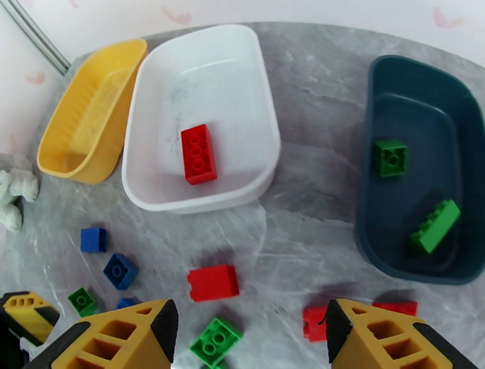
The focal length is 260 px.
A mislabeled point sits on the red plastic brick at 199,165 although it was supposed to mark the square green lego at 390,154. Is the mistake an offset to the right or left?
left
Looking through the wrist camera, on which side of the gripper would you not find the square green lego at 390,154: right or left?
left
